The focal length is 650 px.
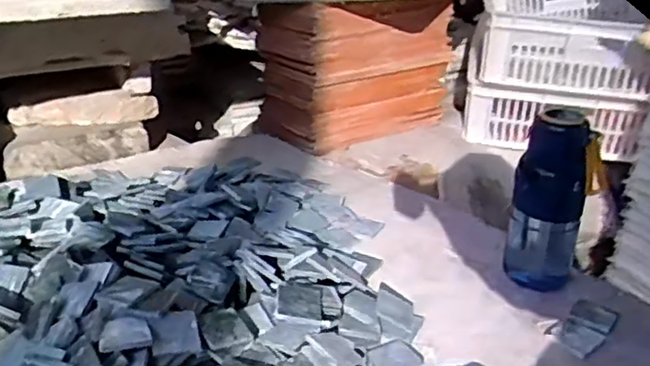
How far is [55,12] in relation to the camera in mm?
895

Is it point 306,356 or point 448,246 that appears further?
point 448,246

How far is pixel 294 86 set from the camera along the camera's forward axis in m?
1.490

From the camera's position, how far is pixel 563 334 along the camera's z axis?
0.742 m

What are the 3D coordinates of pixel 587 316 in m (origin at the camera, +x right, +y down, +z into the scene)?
(0.310, 0.158, 0.764)

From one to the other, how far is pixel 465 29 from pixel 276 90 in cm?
67.5

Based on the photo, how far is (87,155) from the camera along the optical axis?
1291 millimetres

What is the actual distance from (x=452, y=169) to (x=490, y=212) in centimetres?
11.4

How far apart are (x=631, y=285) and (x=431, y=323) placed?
616 mm

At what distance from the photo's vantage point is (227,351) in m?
0.663

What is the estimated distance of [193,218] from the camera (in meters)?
0.964

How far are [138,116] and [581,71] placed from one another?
0.902 meters

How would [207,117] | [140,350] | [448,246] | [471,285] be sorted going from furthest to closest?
1. [207,117]
2. [448,246]
3. [471,285]
4. [140,350]

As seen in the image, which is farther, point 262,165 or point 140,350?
point 262,165

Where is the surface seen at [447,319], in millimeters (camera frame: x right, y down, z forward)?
(149, 166, 789)

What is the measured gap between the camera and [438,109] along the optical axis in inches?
58.01

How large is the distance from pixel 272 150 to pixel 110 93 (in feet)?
1.195

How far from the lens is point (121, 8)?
1003 millimetres

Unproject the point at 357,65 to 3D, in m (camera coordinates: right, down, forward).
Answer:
(0.071, -0.254, 1.396)

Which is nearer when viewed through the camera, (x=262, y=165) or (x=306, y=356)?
(x=306, y=356)

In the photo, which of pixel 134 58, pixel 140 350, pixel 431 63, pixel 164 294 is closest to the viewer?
pixel 140 350

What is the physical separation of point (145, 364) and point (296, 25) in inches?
40.06

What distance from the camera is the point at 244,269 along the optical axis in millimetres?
761
